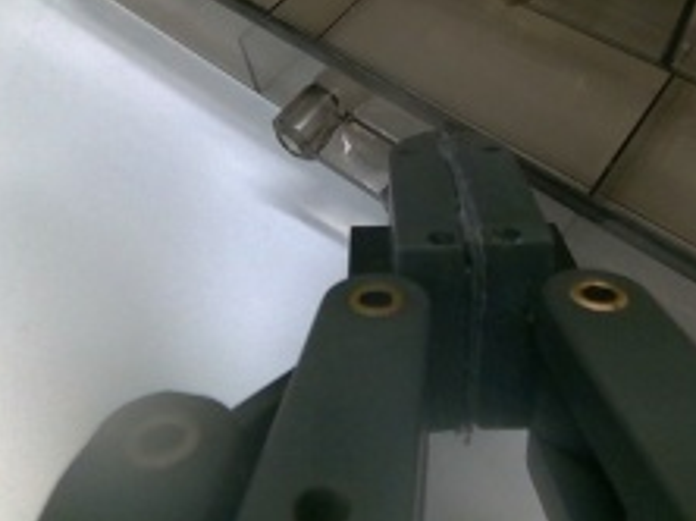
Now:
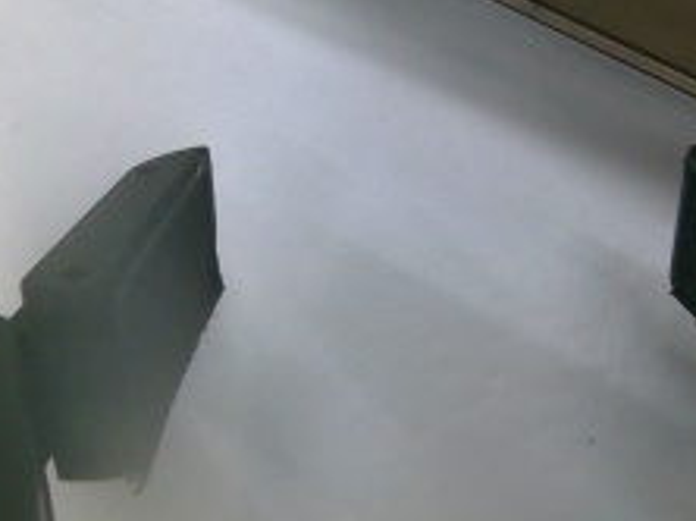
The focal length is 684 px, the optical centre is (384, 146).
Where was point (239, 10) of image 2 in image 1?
[275, 182]
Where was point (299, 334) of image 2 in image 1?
out of view
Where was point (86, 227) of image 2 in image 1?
on the gripper
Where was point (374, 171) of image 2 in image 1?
hidden
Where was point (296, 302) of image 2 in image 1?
out of view
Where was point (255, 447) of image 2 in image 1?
out of view
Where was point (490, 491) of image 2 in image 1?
out of view
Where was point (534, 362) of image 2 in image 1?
out of view
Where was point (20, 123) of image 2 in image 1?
[26, 323]
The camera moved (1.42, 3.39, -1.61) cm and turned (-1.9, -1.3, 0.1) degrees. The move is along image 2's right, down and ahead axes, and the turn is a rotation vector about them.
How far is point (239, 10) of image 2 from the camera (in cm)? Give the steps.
Match in image 1: (275, 182)
Lens distortion: small
Without the rotation = (275, 182) rotated by (1.9, 1.3, -0.1) degrees = (291, 159)
Parallax in y = 159 − 10 = 149 px
Pixels from centre = 159 − 146 = 13 px
Depth = (focal length × move down − pixels from centre × move ahead) / parallax = (684 × 3.39 − 13 × (-1.61)) / 149 = (2318.76 − (-20.93)) / 149 = 2339.69 / 149 = 15.7 cm
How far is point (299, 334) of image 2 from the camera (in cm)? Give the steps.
Match in image 1: out of view, so can't triangulate
Depth by eye ≈ 11.7 cm
